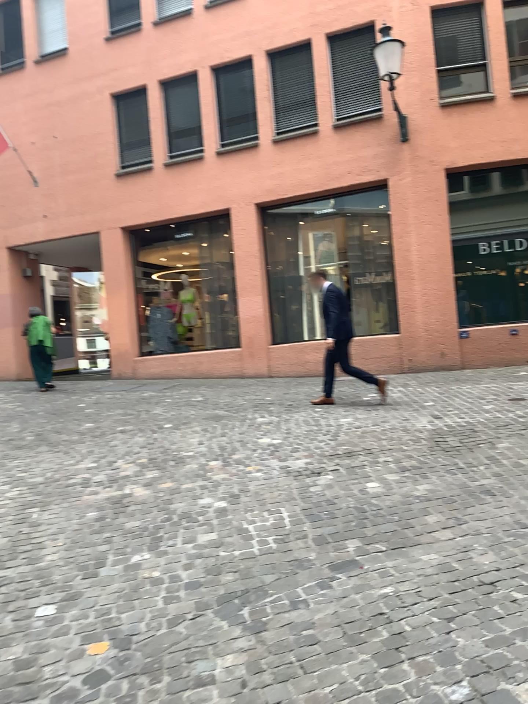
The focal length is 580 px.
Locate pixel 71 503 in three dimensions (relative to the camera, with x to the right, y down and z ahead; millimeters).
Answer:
(-1377, 1144, 4199)

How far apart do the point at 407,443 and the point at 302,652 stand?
9.70 ft

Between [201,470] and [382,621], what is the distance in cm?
259

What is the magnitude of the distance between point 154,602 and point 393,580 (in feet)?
3.73

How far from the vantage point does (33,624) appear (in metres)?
2.68

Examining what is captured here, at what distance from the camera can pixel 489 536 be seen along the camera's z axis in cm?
306

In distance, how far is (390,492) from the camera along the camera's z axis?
12.8ft

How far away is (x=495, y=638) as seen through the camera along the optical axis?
83.7 inches

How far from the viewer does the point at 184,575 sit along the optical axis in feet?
9.96

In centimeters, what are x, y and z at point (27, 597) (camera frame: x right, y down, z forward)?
(-119, 127, 294)

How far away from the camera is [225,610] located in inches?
105

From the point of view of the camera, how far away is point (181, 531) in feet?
11.7

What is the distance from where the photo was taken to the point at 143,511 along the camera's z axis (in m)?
3.94

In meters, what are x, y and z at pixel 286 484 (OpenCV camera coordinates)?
(0.17, 1.02, 4.28)

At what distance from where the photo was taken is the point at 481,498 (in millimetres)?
3637
